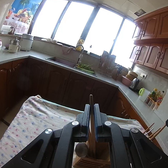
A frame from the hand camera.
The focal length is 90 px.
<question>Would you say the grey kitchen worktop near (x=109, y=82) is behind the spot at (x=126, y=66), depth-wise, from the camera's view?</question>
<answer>No.</answer>
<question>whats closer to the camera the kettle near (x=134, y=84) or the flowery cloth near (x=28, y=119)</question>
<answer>The flowery cloth is nearer the lens.</answer>
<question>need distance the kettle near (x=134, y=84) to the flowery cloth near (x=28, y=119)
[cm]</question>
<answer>Roughly 146.3 cm.</answer>
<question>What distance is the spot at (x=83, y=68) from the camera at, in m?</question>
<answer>It's roughly 1.304 m from the lens.</answer>
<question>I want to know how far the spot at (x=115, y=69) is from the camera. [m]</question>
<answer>The depth is 1.535 m.</answer>
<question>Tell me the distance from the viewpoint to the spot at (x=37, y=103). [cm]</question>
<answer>Roughly 41.0 cm from the viewpoint.</answer>
